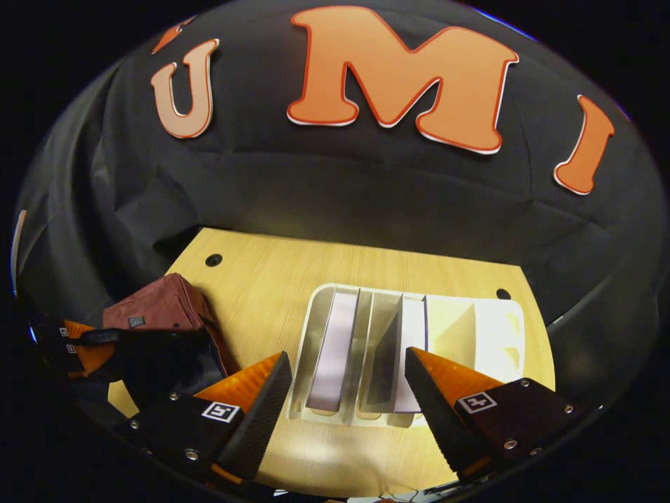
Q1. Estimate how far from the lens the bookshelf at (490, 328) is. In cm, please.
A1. Its depth is about 25.4 cm.

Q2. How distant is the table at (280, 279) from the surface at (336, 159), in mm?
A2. Approximately 343 mm.

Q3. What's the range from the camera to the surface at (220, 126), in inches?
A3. Estimated at 13.6 in.

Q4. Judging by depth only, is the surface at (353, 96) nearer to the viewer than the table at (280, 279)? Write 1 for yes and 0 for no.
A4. 1

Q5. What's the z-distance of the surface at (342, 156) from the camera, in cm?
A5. The camera is 37.4 cm from the surface at (342, 156).

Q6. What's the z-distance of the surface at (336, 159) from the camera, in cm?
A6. I'd say 38.3 cm.

